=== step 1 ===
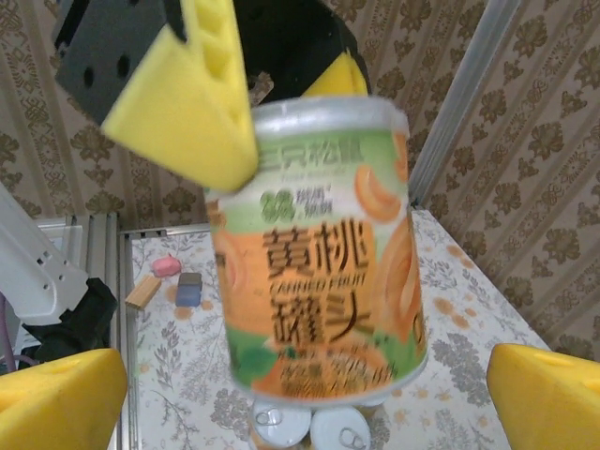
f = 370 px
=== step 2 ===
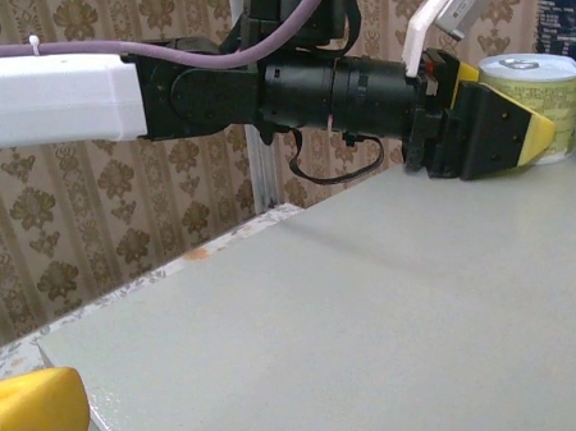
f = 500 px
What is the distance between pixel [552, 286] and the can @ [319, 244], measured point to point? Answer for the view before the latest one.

0.755 m

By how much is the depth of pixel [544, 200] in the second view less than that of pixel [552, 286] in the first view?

0.393 m

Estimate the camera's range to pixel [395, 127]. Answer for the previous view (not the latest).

0.110 m

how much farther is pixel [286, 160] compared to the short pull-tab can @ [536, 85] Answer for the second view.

0.767 m

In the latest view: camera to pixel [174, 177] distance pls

0.991 m

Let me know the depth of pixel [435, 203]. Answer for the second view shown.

0.298 m

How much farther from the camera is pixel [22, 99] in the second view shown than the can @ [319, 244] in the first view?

0.209 m

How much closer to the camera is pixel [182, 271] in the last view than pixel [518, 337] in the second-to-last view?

0.427 m

